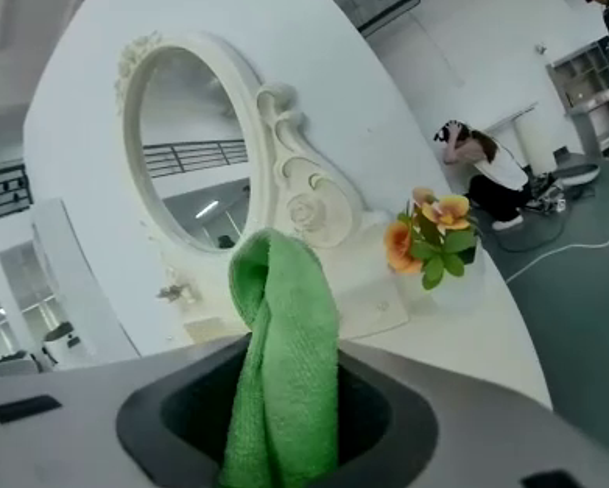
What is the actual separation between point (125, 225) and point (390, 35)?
10.345ft

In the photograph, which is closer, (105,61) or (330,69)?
(330,69)

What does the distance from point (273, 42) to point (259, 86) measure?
0.291ft

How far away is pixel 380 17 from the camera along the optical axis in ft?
5.865

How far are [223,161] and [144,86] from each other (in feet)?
1.220

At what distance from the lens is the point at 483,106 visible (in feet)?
6.566

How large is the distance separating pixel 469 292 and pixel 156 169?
2.568 feet

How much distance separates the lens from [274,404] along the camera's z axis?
0.079m

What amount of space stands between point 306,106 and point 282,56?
108 millimetres

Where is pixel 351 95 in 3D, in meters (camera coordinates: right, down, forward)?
(0.081, -0.239, 0.337)

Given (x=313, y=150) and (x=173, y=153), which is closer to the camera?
(x=313, y=150)

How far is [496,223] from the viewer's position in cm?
161.6

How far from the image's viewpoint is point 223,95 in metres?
0.436

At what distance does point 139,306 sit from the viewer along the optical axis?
1019mm

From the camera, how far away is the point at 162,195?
0.632 m

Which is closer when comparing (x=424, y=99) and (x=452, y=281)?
(x=452, y=281)

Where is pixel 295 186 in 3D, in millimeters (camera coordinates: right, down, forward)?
(-16, -102, 407)

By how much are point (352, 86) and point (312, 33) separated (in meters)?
0.125

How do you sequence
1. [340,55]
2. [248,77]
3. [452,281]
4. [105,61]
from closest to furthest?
[452,281] → [340,55] → [248,77] → [105,61]

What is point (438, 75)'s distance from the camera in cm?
205.9

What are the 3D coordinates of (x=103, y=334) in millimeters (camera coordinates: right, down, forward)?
(-1354, 663, 1257)

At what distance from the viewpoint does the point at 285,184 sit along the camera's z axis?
41.1 centimetres

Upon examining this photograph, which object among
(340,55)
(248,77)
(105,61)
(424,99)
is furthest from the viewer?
(424,99)
